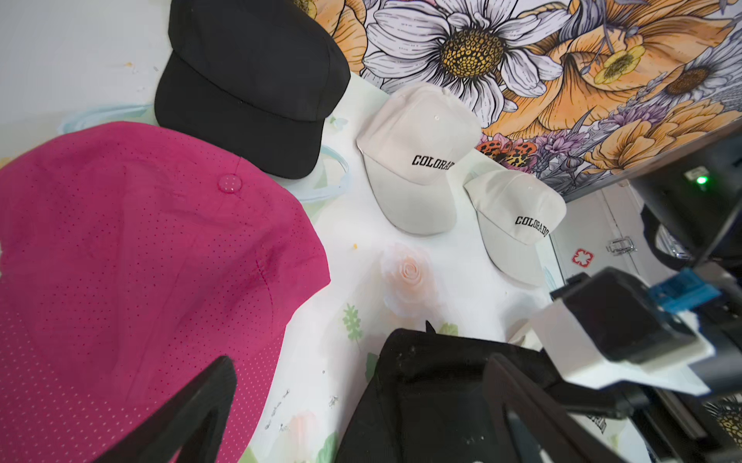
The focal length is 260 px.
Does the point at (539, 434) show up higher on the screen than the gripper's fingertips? no
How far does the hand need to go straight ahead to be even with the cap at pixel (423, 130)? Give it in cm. 31.4 centimetres
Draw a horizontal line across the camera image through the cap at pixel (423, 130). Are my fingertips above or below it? below
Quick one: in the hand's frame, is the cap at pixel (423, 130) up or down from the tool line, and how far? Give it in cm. up 3.3 centimetres
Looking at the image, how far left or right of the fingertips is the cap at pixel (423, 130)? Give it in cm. right 8.4 centimetres
